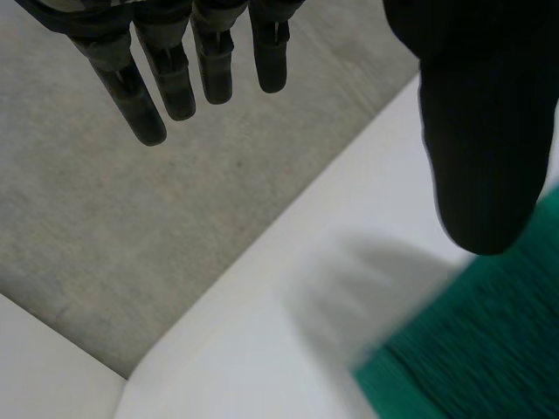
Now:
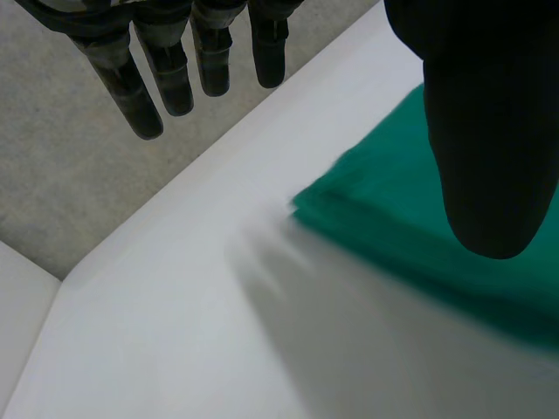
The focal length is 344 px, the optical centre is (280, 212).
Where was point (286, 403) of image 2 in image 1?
out of view
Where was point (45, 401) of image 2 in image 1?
out of view
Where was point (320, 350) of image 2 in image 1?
out of view
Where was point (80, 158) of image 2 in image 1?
[145, 234]
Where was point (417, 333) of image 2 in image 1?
out of view
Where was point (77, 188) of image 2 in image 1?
[142, 268]
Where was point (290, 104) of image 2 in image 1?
[391, 144]
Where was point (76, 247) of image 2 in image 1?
[142, 337]
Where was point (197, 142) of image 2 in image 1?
[273, 203]
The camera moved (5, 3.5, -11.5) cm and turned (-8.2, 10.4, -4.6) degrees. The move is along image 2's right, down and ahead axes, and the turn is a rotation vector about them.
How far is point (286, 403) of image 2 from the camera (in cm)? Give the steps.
Same point in image 1: out of view, so can't triangulate
Depth by eye ≈ 15.4 cm
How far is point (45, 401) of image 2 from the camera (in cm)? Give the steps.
Same point in image 1: out of view, so can't triangulate
Depth by eye ≈ 31.0 cm
